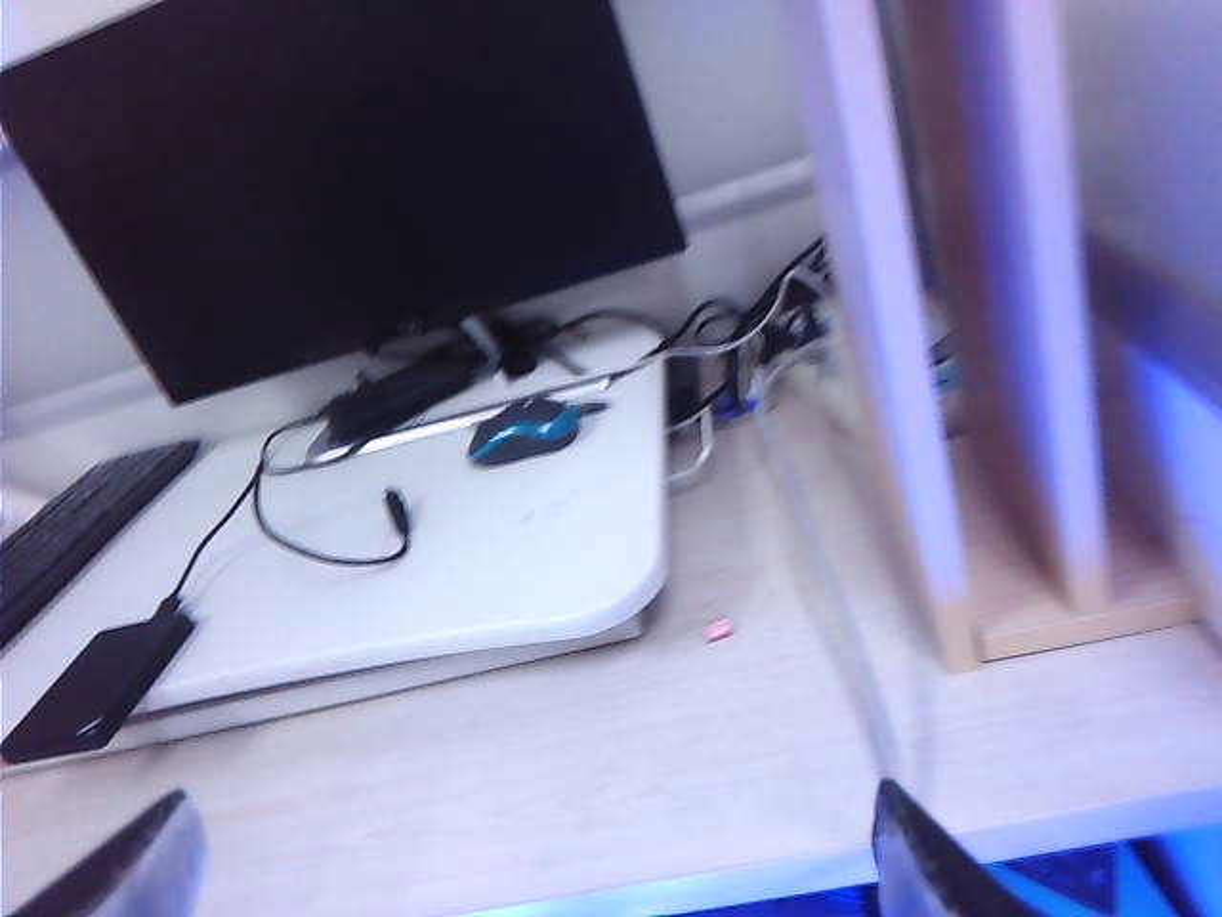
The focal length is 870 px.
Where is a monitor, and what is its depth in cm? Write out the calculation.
Location: (346, 172)
Edge pixels: (66, 233), (629, 65)
Apparent size = sqrt((629 - 66)^2 + (233 - 65)^2) = 588 px
Physical size: about 53.7 cm
Depth = focal length * physical size / apparent size = 870 * 53.7 / 588 = 79.5 cm
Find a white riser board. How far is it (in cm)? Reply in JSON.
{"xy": [556, 554], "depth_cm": 56.3}
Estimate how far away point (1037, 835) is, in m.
0.38
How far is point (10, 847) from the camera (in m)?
0.57
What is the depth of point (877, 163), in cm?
32.7
